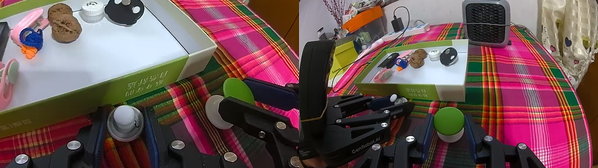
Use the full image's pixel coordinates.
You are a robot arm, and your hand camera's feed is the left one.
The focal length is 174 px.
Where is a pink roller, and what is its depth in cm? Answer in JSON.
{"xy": [1, 85], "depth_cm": 11.4}
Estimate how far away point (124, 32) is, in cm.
19.0
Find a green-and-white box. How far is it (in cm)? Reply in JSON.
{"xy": [153, 79], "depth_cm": 12.4}
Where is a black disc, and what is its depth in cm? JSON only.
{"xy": [124, 8], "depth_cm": 19.0}
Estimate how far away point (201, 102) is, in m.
0.139
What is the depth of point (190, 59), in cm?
12.8
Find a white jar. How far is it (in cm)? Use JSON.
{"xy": [91, 11], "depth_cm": 18.5}
